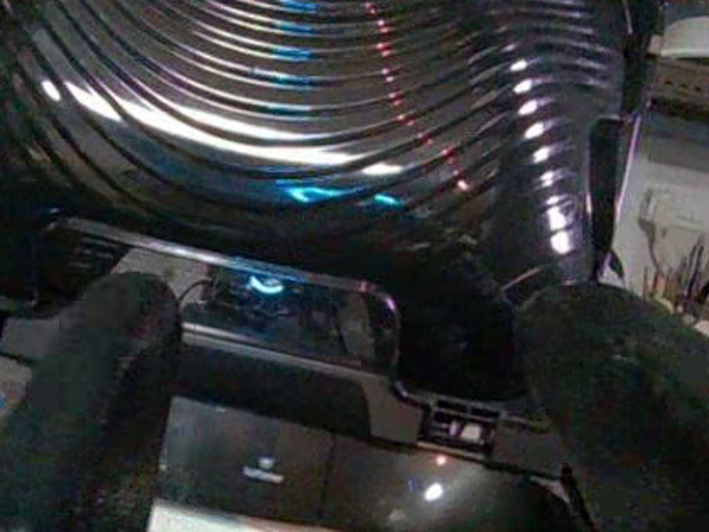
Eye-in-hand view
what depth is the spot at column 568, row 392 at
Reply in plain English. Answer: The depth of the spot at column 568, row 392 is 8.9 centimeters.
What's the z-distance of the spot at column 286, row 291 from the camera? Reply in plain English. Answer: The distance from the camera to the spot at column 286, row 291 is 41.1 centimeters.
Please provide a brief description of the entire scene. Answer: A glossy black object with curved, reflective ridges fills the upper part of the view, with a smooth, shiny panel below it. Two dark, rounded gripper fingers extend in from the lower left and lower right. Pale surfaces and some indistinct items are visible in the background along the right edge.
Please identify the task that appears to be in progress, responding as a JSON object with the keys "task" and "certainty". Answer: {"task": "positioning the gripper at a glossy black object, possibly to grasp or operate part of it; the exact aim is unclear", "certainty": "low"}
